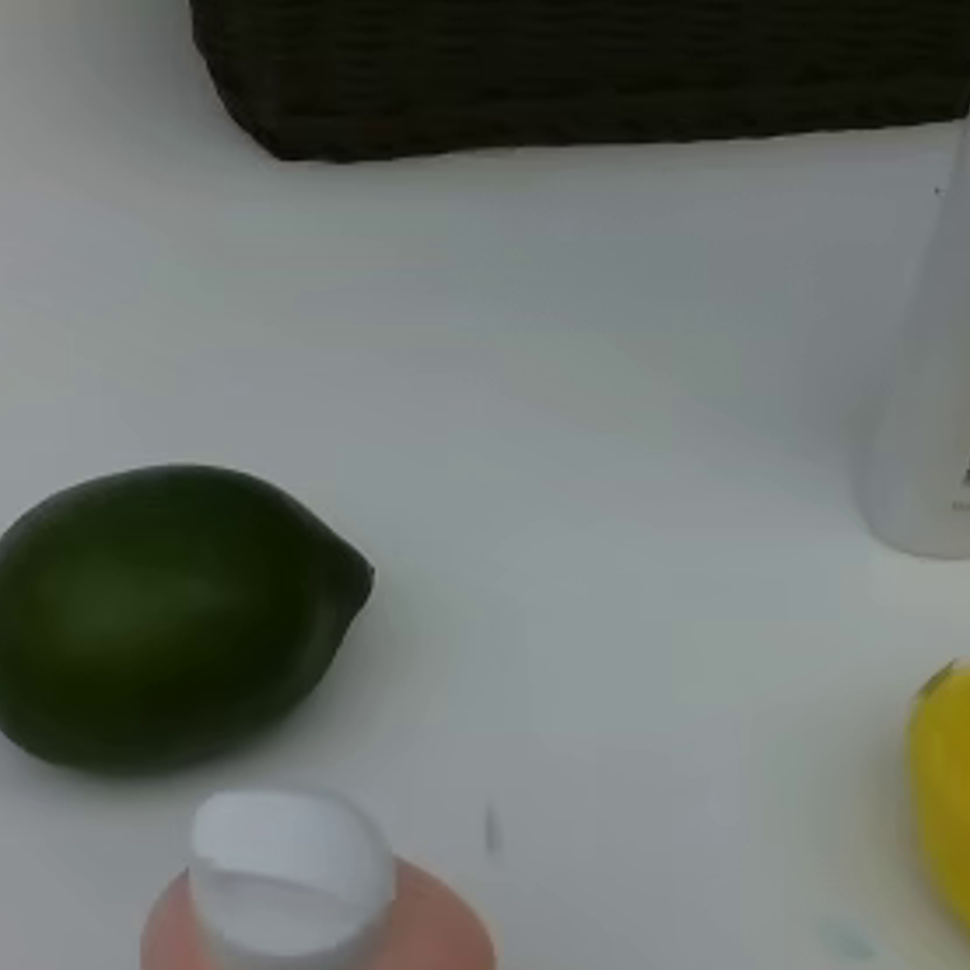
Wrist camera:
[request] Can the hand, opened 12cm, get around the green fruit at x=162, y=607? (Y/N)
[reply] Y
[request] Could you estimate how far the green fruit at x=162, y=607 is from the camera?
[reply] 40cm
